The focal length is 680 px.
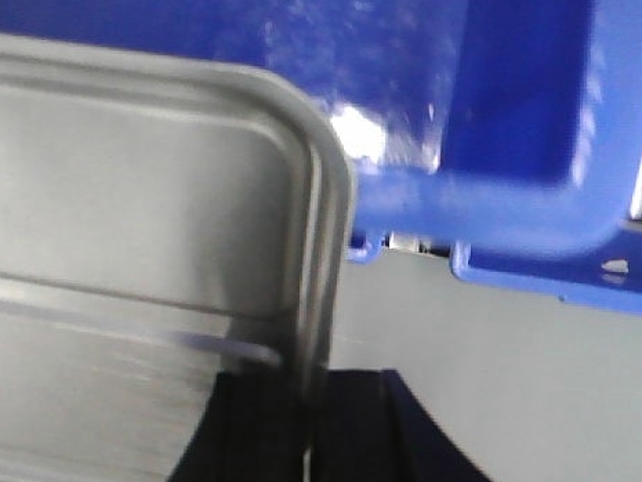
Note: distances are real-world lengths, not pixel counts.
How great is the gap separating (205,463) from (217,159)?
0.057 metres

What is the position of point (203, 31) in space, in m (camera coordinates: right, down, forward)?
(-0.054, -0.096, 0.309)

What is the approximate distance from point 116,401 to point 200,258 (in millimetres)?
39

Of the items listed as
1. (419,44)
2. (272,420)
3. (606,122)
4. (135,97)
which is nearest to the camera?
(272,420)

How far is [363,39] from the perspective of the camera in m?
0.307

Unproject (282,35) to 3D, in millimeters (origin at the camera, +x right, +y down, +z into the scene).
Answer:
(-18, -94, 308)

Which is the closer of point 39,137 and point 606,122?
point 39,137

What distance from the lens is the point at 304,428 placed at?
100mm

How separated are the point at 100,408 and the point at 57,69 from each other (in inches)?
2.83

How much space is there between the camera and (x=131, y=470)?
0.152m

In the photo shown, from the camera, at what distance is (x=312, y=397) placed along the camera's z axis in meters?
0.106

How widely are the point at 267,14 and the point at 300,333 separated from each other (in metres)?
0.224

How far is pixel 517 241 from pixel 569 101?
1.45 inches

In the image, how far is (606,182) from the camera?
159mm

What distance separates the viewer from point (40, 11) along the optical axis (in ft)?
1.013

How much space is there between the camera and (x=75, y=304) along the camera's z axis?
0.137 m

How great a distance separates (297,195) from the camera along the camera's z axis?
12.1 centimetres

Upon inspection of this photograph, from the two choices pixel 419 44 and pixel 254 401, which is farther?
pixel 419 44

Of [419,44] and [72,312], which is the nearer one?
[72,312]

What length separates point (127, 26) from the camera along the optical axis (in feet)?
1.014

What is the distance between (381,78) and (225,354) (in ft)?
0.682

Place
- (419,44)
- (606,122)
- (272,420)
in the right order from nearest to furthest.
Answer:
(272,420) < (606,122) < (419,44)

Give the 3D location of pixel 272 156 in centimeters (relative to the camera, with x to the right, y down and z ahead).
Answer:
(-0.9, -1.5, 12.1)
